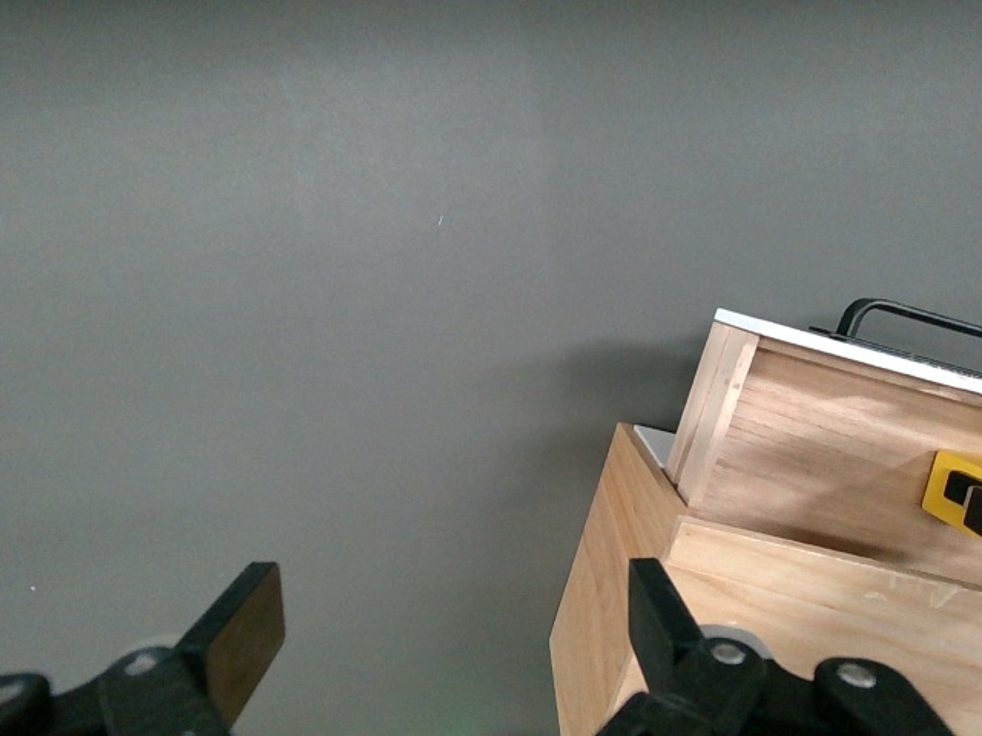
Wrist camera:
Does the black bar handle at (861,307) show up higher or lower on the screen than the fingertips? higher
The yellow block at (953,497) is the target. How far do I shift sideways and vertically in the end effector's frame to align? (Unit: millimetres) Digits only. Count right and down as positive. (+345, +51)
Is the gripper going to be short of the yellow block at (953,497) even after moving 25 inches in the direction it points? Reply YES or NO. NO
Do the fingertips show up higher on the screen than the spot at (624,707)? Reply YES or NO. YES
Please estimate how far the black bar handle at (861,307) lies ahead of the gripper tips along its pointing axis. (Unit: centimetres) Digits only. 25.1
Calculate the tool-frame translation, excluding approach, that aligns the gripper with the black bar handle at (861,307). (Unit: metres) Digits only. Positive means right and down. (+0.261, -0.087)
